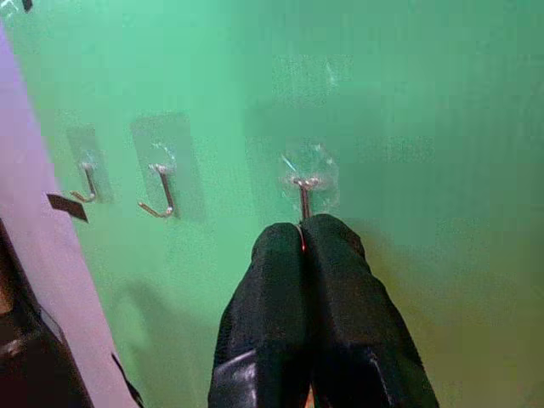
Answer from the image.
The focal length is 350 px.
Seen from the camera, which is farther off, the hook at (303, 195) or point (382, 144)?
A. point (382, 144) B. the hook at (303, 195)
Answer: B
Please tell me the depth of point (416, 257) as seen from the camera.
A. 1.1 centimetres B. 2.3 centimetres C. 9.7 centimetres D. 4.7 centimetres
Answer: C
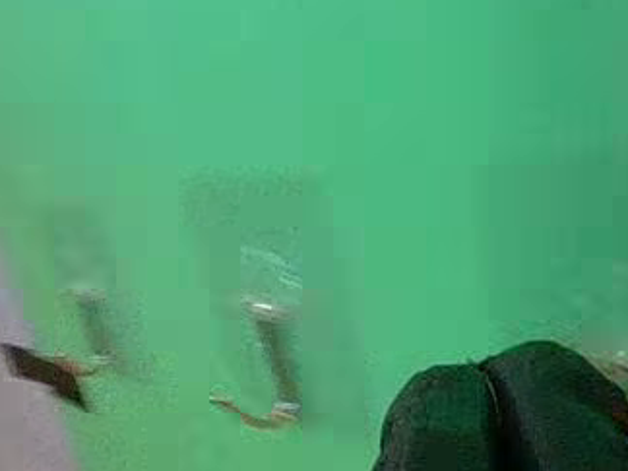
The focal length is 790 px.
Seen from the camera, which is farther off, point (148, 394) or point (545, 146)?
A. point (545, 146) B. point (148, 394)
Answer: B
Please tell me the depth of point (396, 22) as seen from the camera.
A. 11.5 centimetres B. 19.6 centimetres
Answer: A
